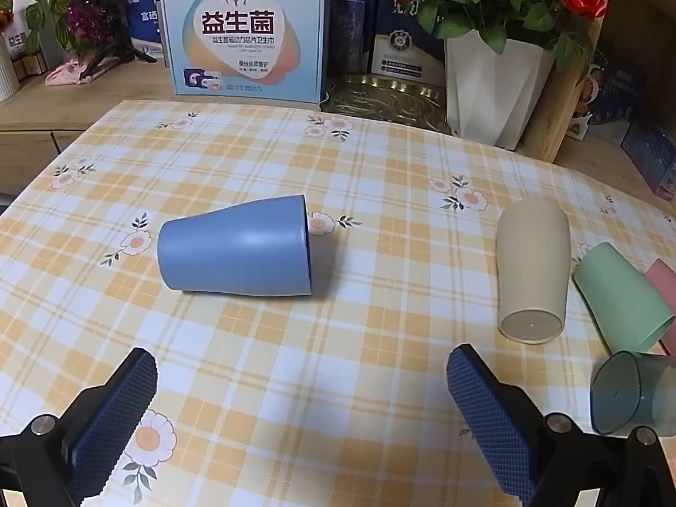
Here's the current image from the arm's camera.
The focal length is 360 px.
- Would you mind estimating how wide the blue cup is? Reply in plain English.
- To fit around the blue cup, the fingers should spread 6.2 cm.
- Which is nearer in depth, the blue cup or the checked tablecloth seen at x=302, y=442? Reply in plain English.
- Depth-wise, of the blue cup and the checked tablecloth, the nearer is the checked tablecloth.
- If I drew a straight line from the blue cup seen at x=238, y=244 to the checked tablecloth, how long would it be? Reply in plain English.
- The distance separating the blue cup and the checked tablecloth is roughly 13.2 cm.
